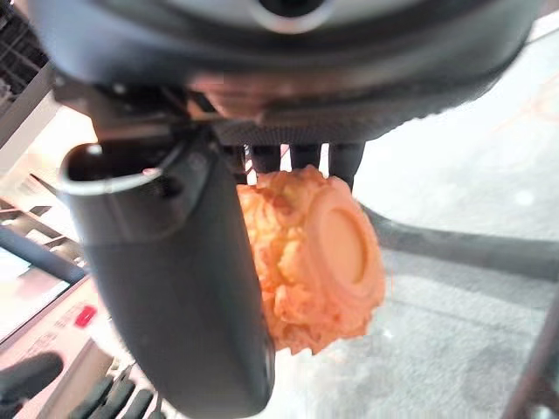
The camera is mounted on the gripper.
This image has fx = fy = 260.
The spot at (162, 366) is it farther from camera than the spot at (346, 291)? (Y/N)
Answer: N
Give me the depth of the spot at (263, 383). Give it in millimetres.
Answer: ~80 mm
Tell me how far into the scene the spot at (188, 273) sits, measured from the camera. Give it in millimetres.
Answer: ~52 mm
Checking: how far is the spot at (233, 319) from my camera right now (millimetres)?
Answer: ~63 mm
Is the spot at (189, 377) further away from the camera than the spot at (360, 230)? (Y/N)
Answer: N
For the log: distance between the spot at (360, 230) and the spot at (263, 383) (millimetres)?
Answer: ~70 mm
